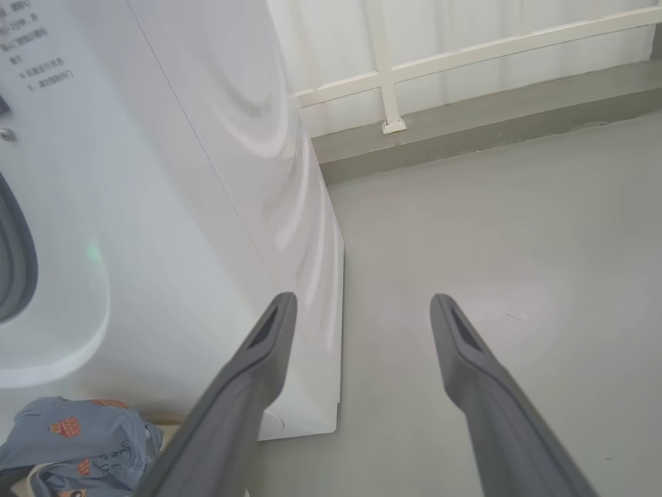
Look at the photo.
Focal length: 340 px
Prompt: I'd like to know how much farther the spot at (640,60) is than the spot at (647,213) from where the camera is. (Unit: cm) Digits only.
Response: 44.0

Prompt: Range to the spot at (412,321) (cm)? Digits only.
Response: 57.4

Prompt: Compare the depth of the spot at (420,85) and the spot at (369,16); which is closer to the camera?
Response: spot at (369,16)

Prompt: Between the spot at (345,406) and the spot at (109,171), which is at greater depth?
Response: spot at (345,406)

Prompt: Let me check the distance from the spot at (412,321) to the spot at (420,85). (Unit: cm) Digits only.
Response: 87.4

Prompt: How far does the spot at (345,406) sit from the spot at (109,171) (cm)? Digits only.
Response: 41.5

